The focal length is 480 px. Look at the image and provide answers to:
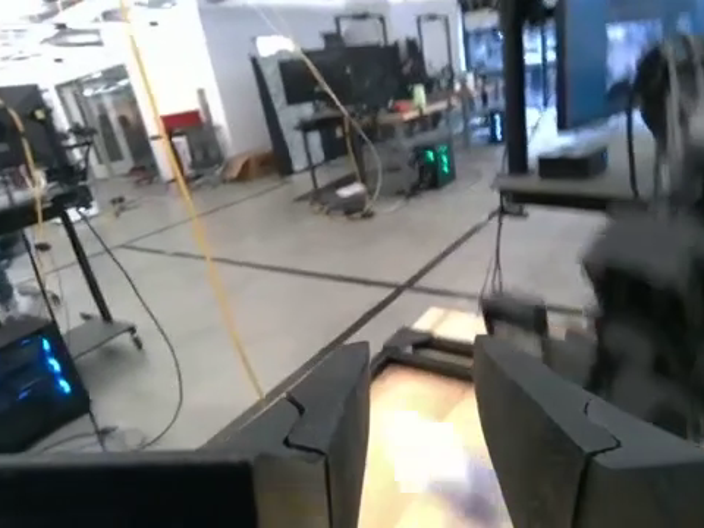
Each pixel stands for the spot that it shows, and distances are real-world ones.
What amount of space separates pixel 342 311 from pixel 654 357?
2651 millimetres

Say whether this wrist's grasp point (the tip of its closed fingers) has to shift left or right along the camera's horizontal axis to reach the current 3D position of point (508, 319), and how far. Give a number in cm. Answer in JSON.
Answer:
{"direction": "right", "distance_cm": 7.7}

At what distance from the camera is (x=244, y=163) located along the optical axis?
22.203 feet

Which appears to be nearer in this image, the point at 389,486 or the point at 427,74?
the point at 389,486

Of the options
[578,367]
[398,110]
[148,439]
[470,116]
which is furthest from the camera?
[470,116]

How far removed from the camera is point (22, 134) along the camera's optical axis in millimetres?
2274

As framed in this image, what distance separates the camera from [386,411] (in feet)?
2.075

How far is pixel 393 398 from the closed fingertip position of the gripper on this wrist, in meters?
0.570

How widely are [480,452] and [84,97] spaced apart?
22.272ft

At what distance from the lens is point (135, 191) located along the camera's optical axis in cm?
652.3

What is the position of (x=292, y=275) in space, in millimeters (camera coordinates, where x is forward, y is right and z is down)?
(3556, -436, 82)

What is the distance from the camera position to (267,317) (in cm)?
295.7

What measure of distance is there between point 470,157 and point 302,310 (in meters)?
3.898

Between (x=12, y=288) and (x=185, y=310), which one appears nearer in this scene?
(x=12, y=288)

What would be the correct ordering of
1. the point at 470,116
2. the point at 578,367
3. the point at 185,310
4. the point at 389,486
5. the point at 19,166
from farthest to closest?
the point at 470,116
the point at 185,310
the point at 19,166
the point at 389,486
the point at 578,367

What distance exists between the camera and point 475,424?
577 mm

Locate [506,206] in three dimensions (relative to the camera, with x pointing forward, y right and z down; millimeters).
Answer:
(1179, 391, -146)

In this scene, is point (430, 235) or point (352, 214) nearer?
point (430, 235)

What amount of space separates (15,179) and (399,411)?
2543 millimetres

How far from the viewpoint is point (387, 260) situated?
347.9cm

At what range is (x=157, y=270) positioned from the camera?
4135 mm

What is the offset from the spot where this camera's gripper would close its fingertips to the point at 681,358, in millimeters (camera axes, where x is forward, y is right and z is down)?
(101, 136, 23)

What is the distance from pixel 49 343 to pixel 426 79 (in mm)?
4738

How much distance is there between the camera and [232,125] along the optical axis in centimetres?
660.6

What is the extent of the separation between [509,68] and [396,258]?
247.6 cm

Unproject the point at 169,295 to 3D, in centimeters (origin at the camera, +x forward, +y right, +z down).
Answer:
(357.9, -134.9, 23.4)

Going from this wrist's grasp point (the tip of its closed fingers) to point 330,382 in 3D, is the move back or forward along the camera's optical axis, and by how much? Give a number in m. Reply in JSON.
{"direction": "back", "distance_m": 0.028}
